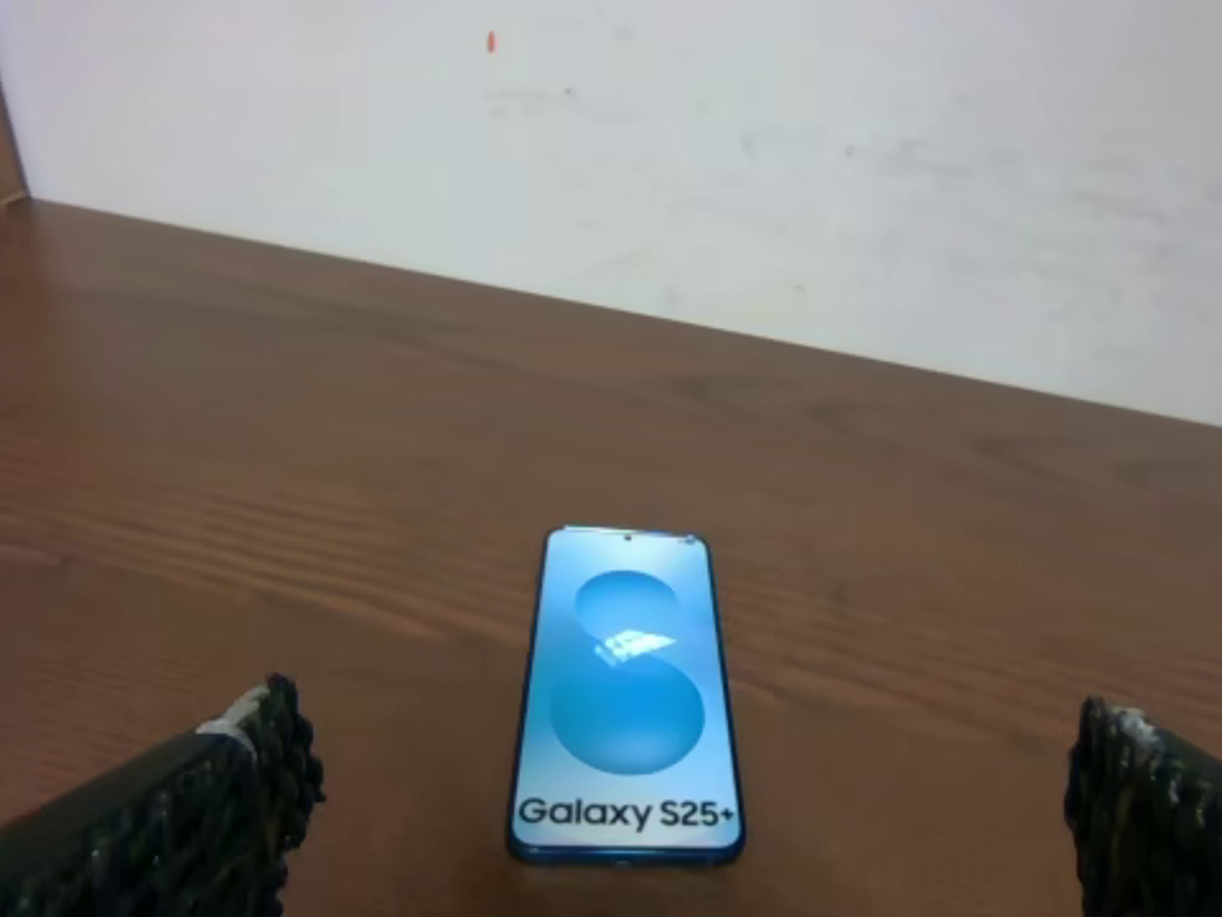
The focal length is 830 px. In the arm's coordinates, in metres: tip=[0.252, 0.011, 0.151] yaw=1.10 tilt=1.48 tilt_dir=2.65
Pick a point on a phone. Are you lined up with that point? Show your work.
Phone: pixel (627, 798)
Spot straight below the gripper: below the image
Gap right in the image ≈ 0.002 m
Gap up in the image ≈ 0.106 m
Image right, in the arm's axes = (cos(yaw), sin(yaw)) = (cos(1.10), sin(1.10)) = (0.454, 0.891)
Image up, in the arm's axes = (-sin(yaw), cos(yaw)) = (-0.891, 0.454)
Move = gap right × image right + gap up × image up = 0.002 × (0.454, 0.891) + 0.106 × (-0.891, 0.454) = (-0.094, 0.050) m
Goal = tip + move = (0.252, 0.011) + (-0.094, 0.050) = (0.158, 0.061) m
Distance to move = √((-0.094)² + 0.050²) = 0.106 m
Lined up (within 0.02 m)? 0.106 ≥ 0.02, so no
